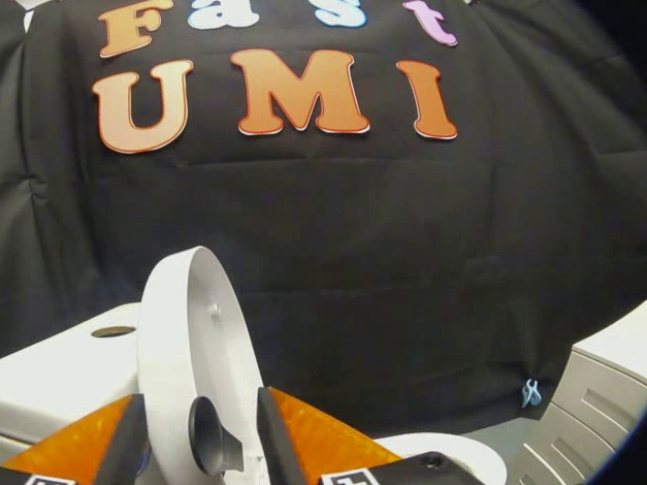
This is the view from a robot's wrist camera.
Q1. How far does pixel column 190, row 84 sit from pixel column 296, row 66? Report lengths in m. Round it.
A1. Around 0.34 metres.

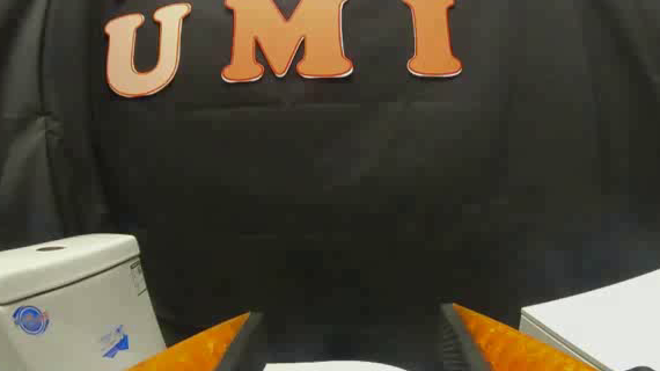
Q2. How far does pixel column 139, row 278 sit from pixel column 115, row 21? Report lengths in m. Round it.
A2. Around 1.04 metres.

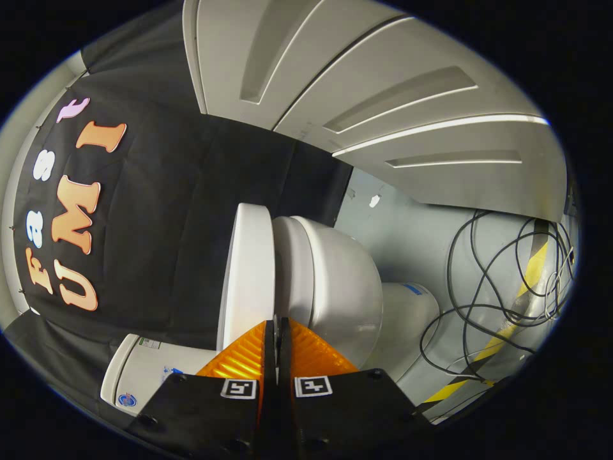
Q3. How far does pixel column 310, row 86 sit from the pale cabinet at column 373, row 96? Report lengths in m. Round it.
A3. Around 0.06 metres.

